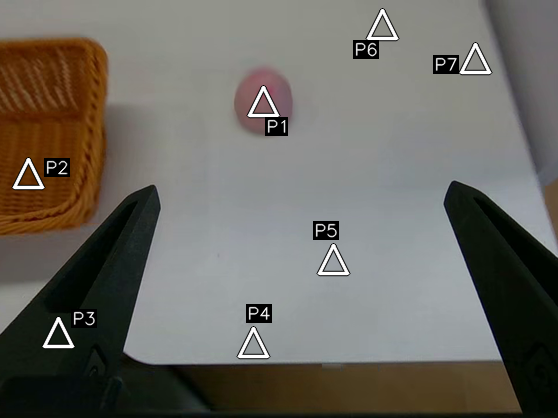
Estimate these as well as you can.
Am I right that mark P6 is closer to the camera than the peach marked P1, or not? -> no
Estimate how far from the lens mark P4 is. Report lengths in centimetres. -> about 31.6 cm
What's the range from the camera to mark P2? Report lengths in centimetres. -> about 36.5 cm
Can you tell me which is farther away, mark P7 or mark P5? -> mark P7
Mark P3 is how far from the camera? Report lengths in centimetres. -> about 6.9 cm
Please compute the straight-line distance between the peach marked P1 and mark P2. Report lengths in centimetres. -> about 24.5 cm
